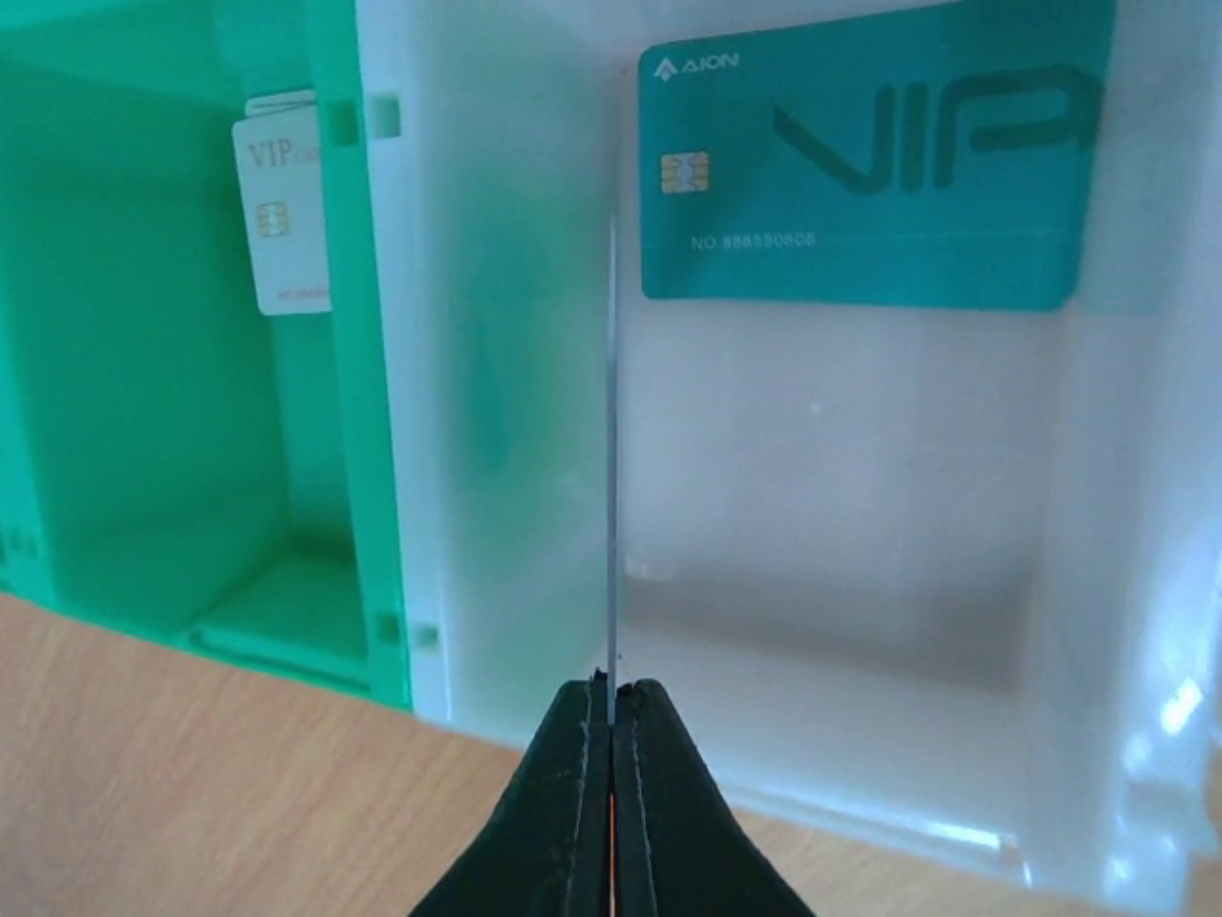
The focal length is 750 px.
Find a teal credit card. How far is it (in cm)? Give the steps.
Position in the image: (888, 157)
Opposite edges: (640, 155), (1093, 155)
Size in the image = 1093 - 640 = 453 px
Real size ≈ 8.8 cm
Depth = focal length × real size / size in the image = 750 × 8.8 / 453 = 14.6 cm
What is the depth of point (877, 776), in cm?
15.8
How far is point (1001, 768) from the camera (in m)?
0.155
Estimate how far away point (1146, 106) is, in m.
0.122
